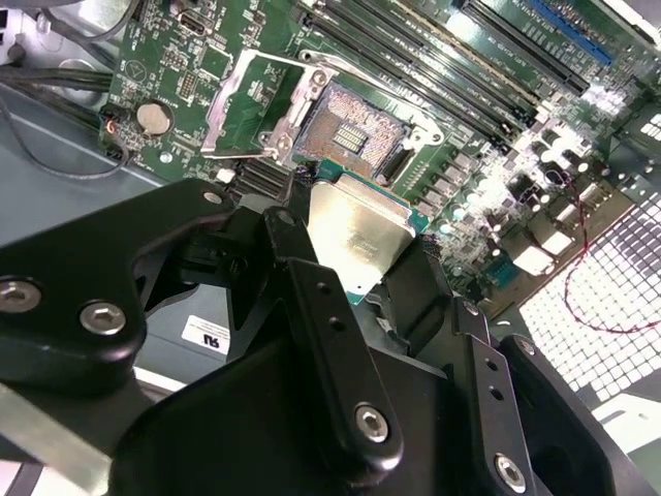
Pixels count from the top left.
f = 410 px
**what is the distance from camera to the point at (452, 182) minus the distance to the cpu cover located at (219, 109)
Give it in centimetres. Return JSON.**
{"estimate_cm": 7.8}

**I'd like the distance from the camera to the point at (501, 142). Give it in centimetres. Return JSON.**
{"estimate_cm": 24.8}

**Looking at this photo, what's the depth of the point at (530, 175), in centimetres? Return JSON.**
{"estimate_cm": 27.4}

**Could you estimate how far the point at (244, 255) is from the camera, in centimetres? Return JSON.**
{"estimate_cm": 10.8}

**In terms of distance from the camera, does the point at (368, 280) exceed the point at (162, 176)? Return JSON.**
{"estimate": false}

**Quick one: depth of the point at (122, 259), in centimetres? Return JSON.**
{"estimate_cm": 7.4}

